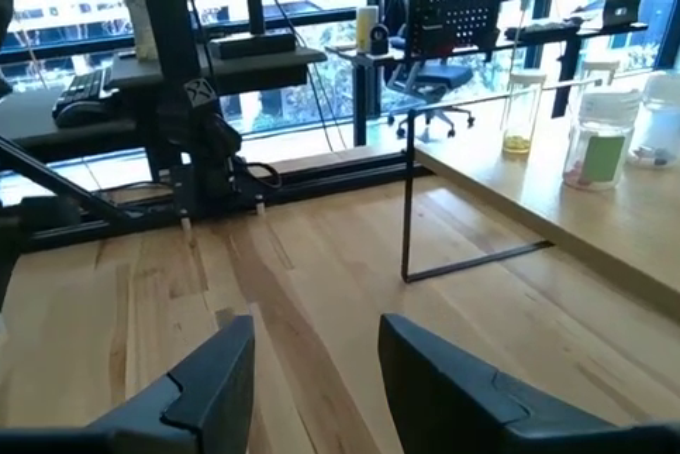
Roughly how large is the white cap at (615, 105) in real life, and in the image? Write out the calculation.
True size ~ 3.4 cm
Endpoints: (581, 102), (638, 108)
Apparent size = sqrt((638 - 581)**2 + (108 - 102)**2) = 57 px
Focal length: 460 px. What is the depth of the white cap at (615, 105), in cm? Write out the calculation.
Distance from the camera = focal length * true size / apparent size = 460 * 3.4 / 57 = 27.4 cm
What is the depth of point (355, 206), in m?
0.65
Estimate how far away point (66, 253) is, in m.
0.60
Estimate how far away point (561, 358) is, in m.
0.37
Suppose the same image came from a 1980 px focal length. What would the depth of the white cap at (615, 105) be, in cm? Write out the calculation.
Distance from the camera = focal length * true size / apparent size = 1980 * 3.4 / 57 = 118.1 cm
